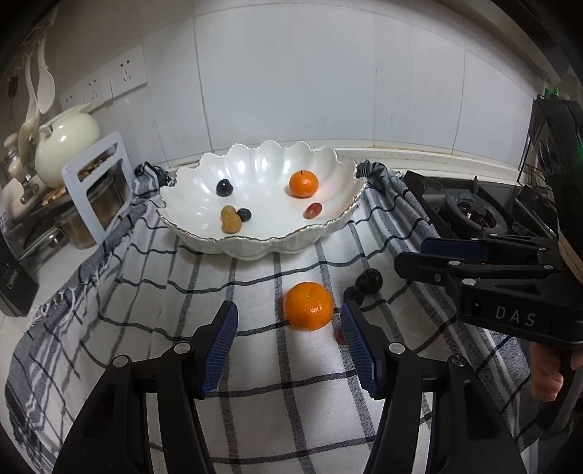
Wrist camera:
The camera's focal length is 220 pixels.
Find the depth of the white-framed holder at x=102, y=186. (Unit: mm) Reply in plain English. I'd estimate 290 mm.
Say which is more distant from the camera: the red date at x=313, y=210 or the loose tangerine at x=309, y=305. Reply in plain English. The red date is more distant.
Tell me: point x=435, y=353 or point x=201, y=256, which is nearer the camera? Reply in plain English. It looks like point x=435, y=353 is nearer.
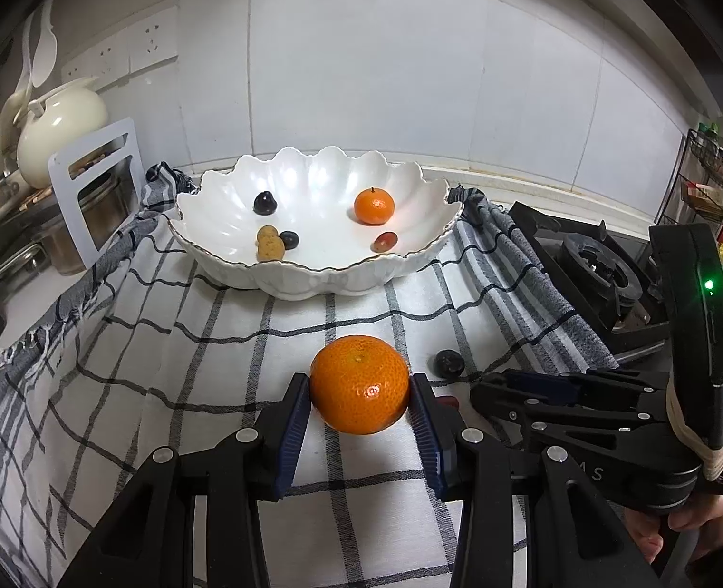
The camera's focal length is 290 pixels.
Find the depth of point x=126, y=379. (Unit: mm) Reply in plain English. I'd estimate 167 mm.
Say which is more distant from the camera: point x=566, y=103 or the checked cloth at x=219, y=353. Reply in plain English. Point x=566, y=103 is more distant.
Tell me: point x=236, y=279 or point x=419, y=400, which is nearer the camera? Reply in plain English. It looks like point x=419, y=400 is nearer.
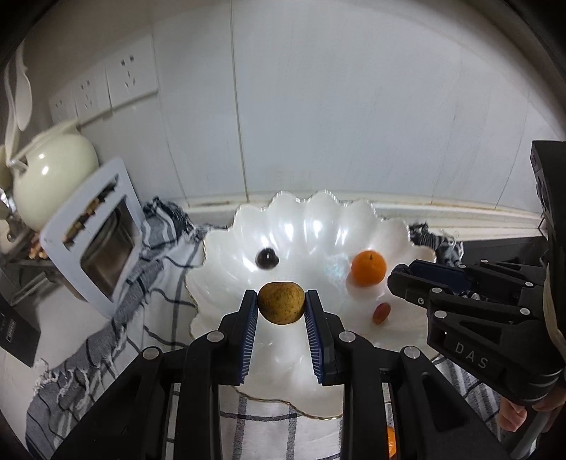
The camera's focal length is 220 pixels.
Find the depth of the round yellow-brown fruit at x=281, y=309. (Unit: mm) Reply in plain English. I'd estimate 109 mm.
Say which is more distant from the camera: the white scalloped bowl at x=309, y=202 or point x=267, y=300. Reply in plain English. The white scalloped bowl at x=309, y=202 is more distant.
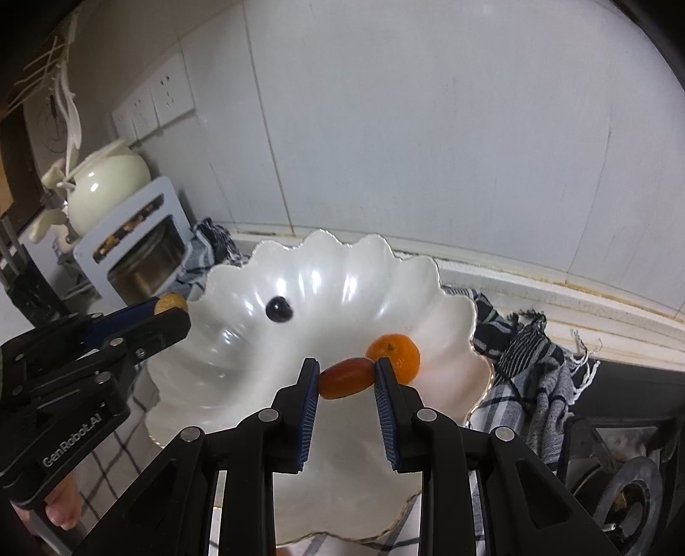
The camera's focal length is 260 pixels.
Find the depth of the reddish oblong fruit at x=346, y=377. (Unit: mm) Reply in plain English. I'd estimate 113 mm.
Say which is more distant from the camera: point x=408, y=198 or point x=331, y=210. Reply in plain English. Point x=331, y=210 is more distant.
